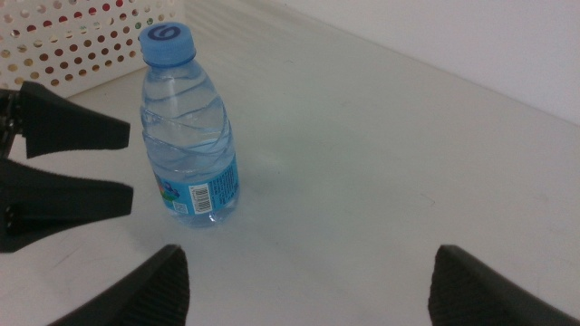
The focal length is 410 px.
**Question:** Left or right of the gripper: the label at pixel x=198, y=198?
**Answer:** left

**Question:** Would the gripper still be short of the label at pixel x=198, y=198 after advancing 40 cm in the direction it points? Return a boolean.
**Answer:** false

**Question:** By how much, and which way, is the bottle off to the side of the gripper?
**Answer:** 7.6 cm left

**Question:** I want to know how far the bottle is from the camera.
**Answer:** 28.2 cm

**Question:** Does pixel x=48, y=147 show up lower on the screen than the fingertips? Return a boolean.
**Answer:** false

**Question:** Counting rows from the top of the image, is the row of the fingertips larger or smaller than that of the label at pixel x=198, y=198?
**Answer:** larger

